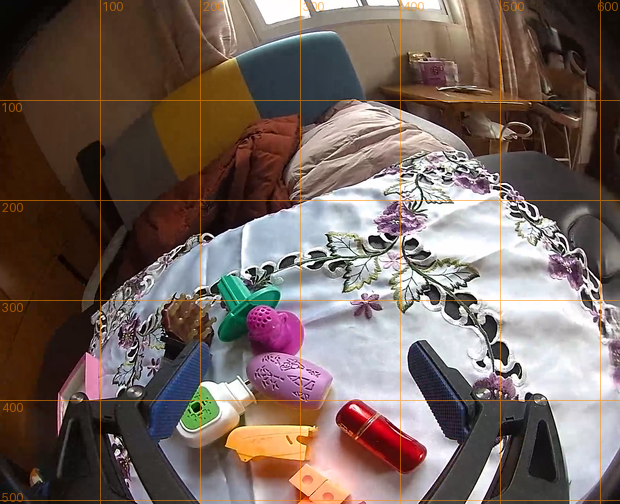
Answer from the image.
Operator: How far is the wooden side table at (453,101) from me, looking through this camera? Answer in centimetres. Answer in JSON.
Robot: {"value_cm": 49.5}
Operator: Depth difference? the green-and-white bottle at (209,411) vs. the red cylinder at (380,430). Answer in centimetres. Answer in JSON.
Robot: {"value_cm": 2.5}
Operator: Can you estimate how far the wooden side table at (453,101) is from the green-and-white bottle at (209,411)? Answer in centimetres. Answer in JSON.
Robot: {"value_cm": 90.0}
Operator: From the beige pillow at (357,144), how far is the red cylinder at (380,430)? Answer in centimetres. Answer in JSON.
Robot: {"value_cm": 48.4}
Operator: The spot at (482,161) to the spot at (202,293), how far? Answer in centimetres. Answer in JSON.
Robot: {"value_cm": 49.9}
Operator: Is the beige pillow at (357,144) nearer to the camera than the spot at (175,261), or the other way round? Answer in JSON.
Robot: {"value": "spot at (175,261)"}
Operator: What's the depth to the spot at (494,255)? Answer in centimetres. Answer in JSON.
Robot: {"value_cm": 19.8}
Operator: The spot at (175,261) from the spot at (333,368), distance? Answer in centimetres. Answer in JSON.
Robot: {"value_cm": 33.4}
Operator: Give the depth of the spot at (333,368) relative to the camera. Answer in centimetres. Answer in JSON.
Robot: {"value_cm": 19.2}
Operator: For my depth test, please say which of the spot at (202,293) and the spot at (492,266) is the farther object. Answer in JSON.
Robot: {"value": "spot at (202,293)"}
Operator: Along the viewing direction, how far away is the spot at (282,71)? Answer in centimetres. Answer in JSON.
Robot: {"value_cm": 59.1}
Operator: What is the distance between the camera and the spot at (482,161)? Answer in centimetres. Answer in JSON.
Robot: {"value_cm": 30.1}
